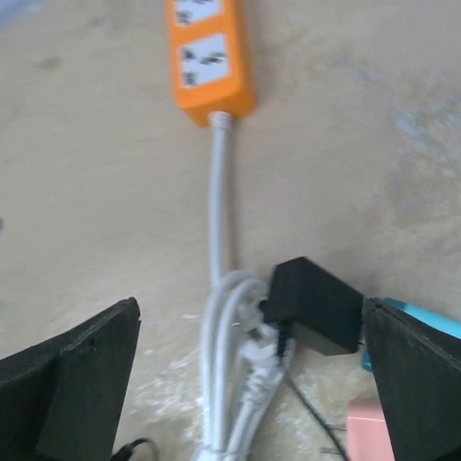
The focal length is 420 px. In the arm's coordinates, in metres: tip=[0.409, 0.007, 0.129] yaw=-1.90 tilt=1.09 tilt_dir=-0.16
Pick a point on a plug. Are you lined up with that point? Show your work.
Plug: at (312, 306)
Where the gripper would land if it went straight down: (284, 317)
Gap right in the image ~ 0.012 m
Gap up in the image ~ 0.005 m
Image right, in the arm's axes = (cos(yaw), sin(yaw)) = (cos(-1.90), sin(-1.90)) = (-0.323, -0.946)
Image up, in the arm's axes = (-sin(yaw), cos(yaw)) = (0.946, -0.323)
Move = gap right * image right + gap up * image up = 0.012 * (-0.323, -0.946) + 0.005 * (0.946, -0.323) = (0.001, -0.013) m
Goal = tip + move = (0.409, 0.007) + (0.001, -0.013) = (0.410, -0.006) m
Length of the move = sqrt(0.001**2 + (-0.013)**2) = 0.013 m
Lined up (within 0.02 m)? 0.013 < 0.02, so yes
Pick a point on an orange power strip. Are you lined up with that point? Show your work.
Orange power strip: at (207, 37)
Where the gripper would land if it went straight down: (284, 317)
Gap right in the image ~ -0.055 m
Gap up in the image ~ 0.187 m
Image right, in the arm's axes = (cos(yaw), sin(yaw)) = (cos(-1.90), sin(-1.90)) = (-0.323, -0.946)
Image up, in the arm's axes = (-sin(yaw), cos(yaw)) = (0.946, -0.323)
Move = gap right * image right + gap up * image up = -0.055 * (-0.323, -0.946) + 0.187 * (0.946, -0.323) = (0.195, -0.008) m
Goal = tip + move = (0.409, 0.007) + (0.195, -0.008) = (0.604, -0.001) m
Length of the move = sqrt(0.195**2 + (-0.008)**2) = 0.195 m
Lined up (within 0.02 m)? 0.195 >= 0.02, so no
